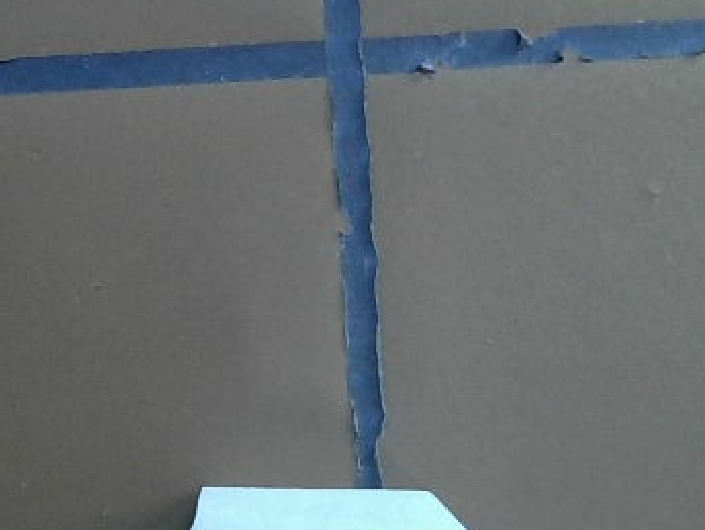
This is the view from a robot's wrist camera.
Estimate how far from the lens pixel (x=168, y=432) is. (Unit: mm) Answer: Estimated at 245 millimetres.
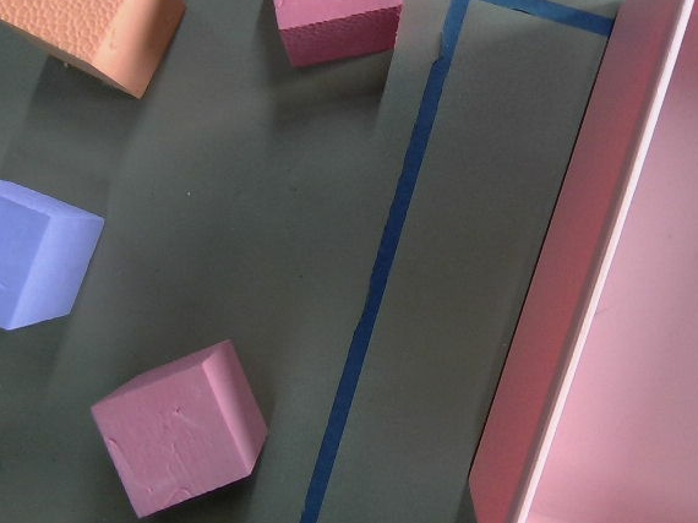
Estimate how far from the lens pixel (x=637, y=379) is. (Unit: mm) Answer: Estimated at 325 millimetres.
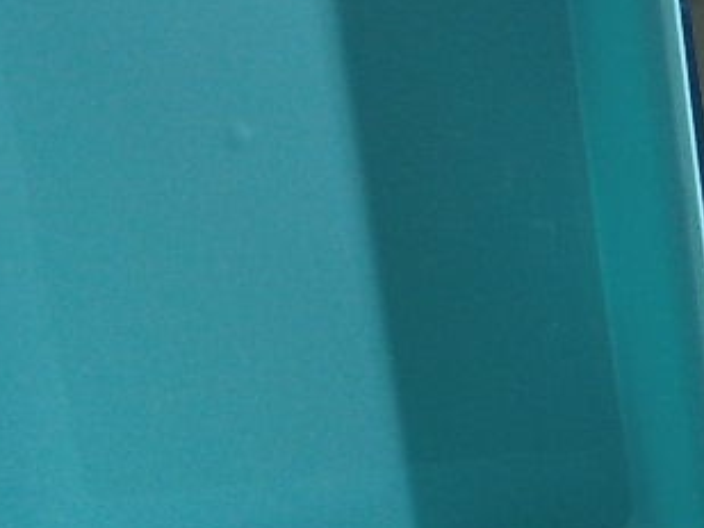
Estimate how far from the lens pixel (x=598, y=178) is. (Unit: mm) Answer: Estimated at 334 millimetres.
